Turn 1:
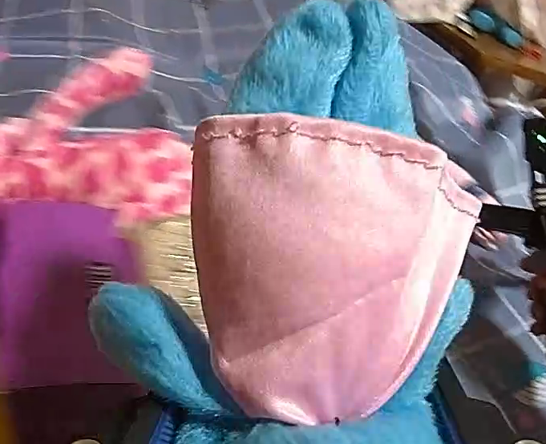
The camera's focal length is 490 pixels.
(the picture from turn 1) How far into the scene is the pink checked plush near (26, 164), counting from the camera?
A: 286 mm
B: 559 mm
A
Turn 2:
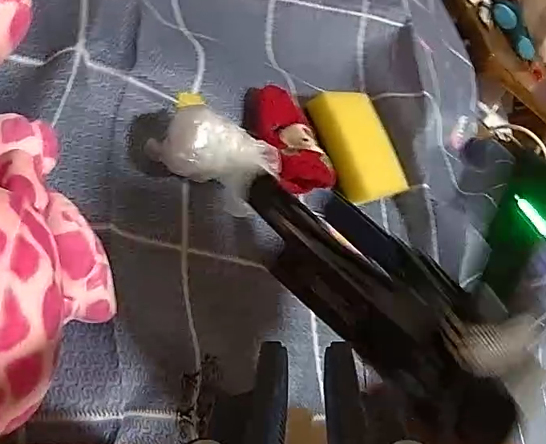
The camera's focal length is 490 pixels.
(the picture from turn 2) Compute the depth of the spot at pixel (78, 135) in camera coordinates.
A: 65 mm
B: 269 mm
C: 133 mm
B
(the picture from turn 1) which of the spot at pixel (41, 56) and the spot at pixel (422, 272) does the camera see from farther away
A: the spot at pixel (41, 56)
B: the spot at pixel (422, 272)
A
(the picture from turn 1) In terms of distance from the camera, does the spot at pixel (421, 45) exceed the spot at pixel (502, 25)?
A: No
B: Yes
A
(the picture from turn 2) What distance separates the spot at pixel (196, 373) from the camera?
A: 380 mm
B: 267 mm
B
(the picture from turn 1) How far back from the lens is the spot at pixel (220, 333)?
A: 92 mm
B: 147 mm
A
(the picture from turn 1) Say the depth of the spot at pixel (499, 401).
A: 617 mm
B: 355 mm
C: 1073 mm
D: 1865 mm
B
